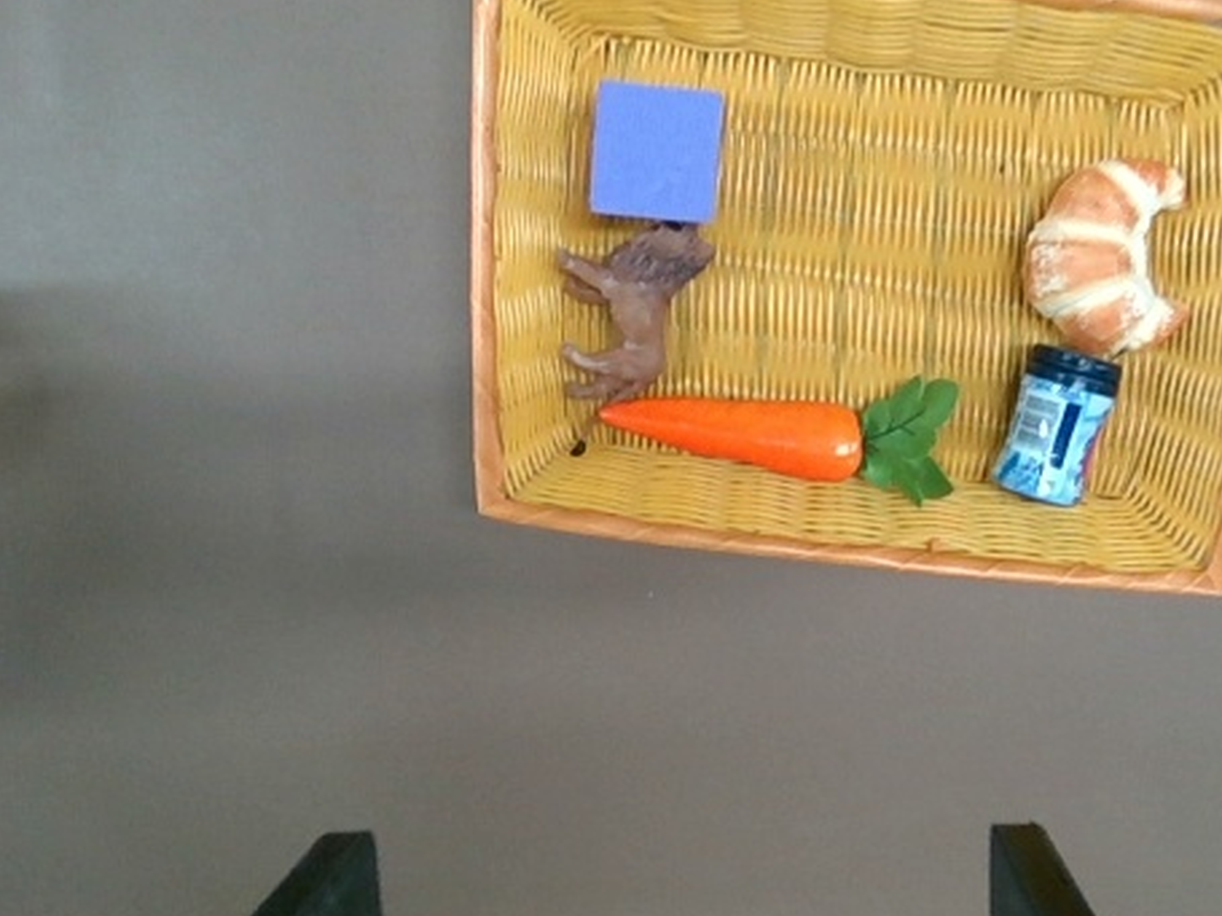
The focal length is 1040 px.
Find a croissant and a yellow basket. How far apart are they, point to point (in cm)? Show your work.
Croissant: pixel (1089, 283), depth: about 51.7 cm
Yellow basket: pixel (917, 108), depth: about 54.6 cm
Gap in the image plane: about 12.6 cm
Depth gap = 54.6 - 51.7 = 2.9 cm
Total distance = sqrt(gap in the image plane^2 + depth gap^2) = sqrt(12.6^2 + 2.9^2) = 12.9 cm
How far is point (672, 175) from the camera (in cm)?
49.2
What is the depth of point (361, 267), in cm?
57.3
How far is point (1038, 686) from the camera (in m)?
0.609
